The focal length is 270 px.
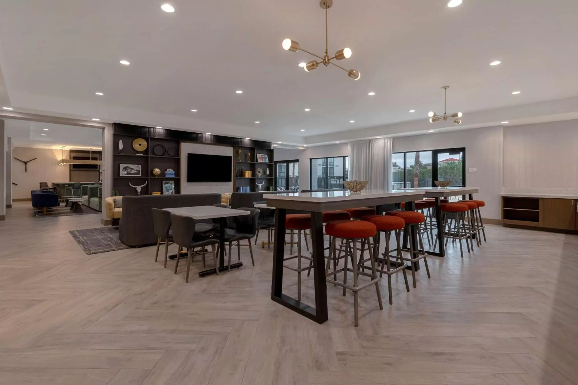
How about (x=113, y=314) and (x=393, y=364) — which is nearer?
(x=393, y=364)

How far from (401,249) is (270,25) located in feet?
9.09

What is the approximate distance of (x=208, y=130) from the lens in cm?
777

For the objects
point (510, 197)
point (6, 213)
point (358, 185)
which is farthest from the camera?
point (6, 213)

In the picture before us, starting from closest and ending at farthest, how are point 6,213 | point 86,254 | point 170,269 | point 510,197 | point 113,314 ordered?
point 113,314, point 170,269, point 86,254, point 510,197, point 6,213

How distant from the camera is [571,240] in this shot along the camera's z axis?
5043mm

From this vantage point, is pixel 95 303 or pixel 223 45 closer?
pixel 95 303

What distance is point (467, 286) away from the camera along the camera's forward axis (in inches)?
112

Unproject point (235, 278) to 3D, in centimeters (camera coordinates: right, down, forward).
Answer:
(-61, 98, 312)

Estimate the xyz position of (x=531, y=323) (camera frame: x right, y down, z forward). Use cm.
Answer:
(187, 101, 210)

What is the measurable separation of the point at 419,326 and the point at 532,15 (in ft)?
10.3

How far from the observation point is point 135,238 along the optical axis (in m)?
4.40

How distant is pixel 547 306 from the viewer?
239cm

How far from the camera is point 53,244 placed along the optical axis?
4.61 metres

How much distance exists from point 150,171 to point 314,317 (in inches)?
257

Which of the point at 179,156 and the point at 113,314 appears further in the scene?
the point at 179,156

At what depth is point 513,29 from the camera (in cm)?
291

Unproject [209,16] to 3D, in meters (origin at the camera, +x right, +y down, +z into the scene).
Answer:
(-0.78, -1.74, 2.70)

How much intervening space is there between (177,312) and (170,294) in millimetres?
436

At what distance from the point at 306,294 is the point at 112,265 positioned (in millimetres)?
2591

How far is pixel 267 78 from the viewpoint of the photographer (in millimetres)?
4340

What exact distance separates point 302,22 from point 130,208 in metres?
3.61

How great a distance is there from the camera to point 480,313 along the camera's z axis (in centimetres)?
228
